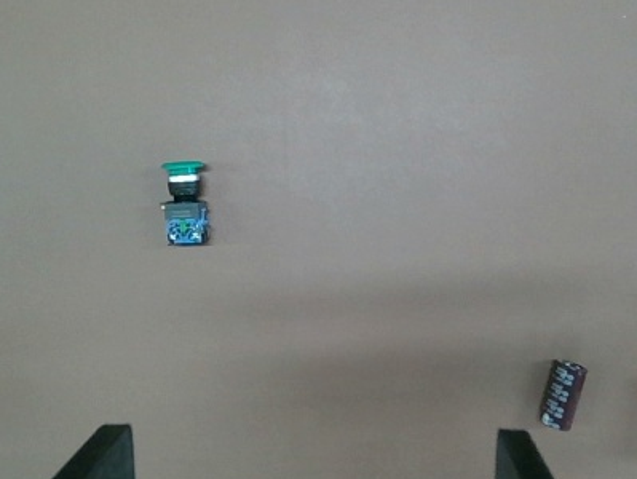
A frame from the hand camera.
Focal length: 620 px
The real-world distance between the point at (x=588, y=326) and the point at (x=452, y=253) is approximately 0.15 m.
The 3D distance between the point at (x=128, y=141) and the point at (x=147, y=321) comes to 0.18 m.
Measured from the camera, the point at (x=299, y=102) is 0.60 m away.
The point at (x=588, y=326) appears at a camera distance of 0.59 m.
Measured from the camera, the point at (x=521, y=7) is 0.57 m away.
